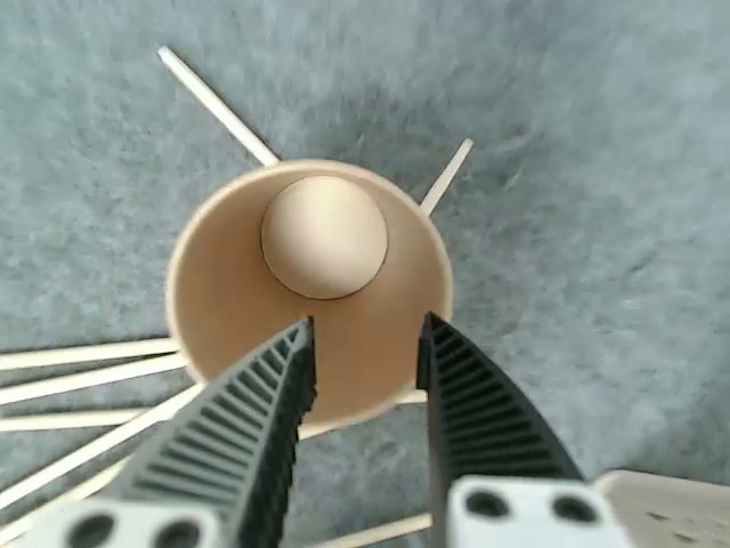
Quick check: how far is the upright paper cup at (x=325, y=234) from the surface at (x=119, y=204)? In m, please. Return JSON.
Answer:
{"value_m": 0.079}
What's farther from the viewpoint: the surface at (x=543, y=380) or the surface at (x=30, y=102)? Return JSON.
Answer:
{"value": "surface at (x=543, y=380)"}
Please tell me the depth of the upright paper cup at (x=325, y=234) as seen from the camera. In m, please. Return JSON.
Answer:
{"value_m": 0.206}
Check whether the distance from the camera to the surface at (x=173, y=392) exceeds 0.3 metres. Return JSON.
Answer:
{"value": false}
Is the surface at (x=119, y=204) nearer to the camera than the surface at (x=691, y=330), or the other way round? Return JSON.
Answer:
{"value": "surface at (x=119, y=204)"}
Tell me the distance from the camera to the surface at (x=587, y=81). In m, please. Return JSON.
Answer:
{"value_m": 0.217}
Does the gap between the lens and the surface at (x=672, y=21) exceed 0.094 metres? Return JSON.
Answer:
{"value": true}
